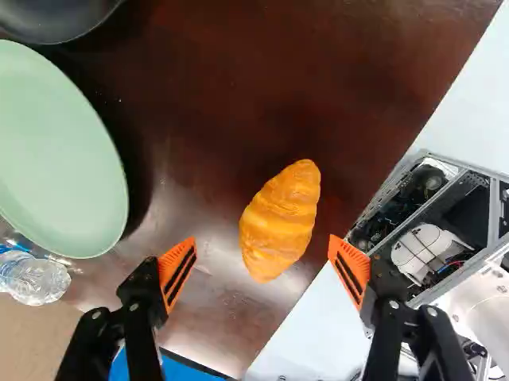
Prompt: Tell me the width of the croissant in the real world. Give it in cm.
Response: 6.5 cm

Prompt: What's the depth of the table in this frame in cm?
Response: 16.7 cm

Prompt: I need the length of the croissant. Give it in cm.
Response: 10.9 cm

